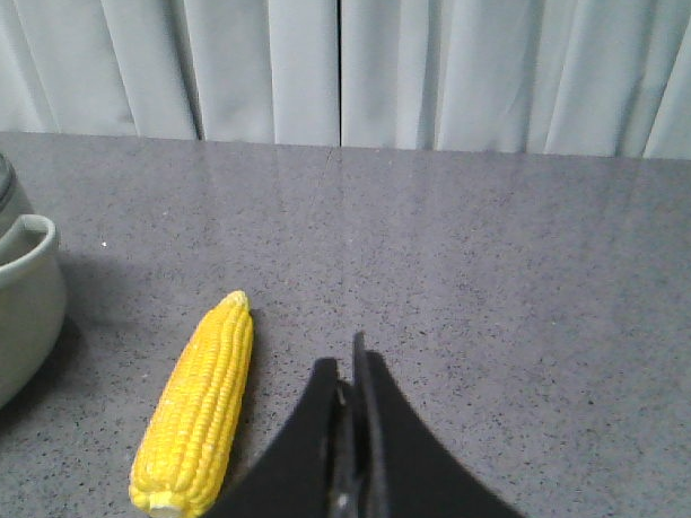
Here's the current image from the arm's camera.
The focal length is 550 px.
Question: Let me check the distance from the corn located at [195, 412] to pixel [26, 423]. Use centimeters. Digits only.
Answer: 13.8

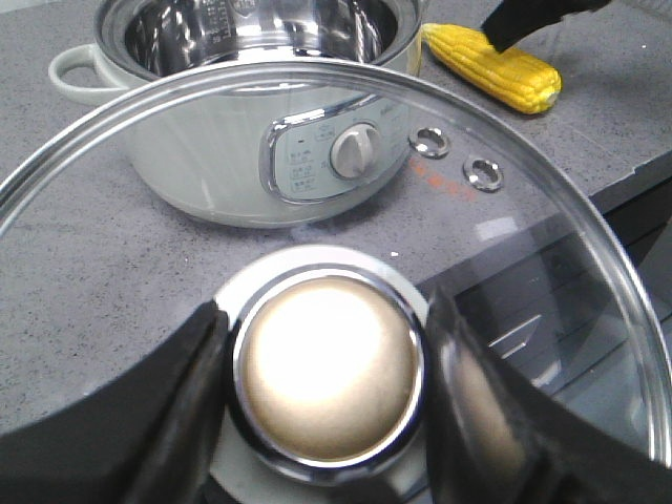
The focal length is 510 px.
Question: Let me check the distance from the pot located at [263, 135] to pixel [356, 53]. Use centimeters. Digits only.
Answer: 19.6

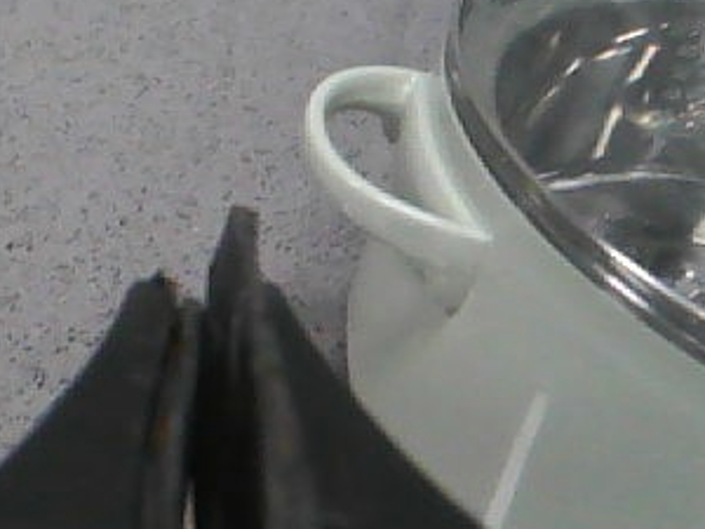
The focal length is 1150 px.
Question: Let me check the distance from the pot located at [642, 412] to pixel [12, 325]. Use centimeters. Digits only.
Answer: 21.6

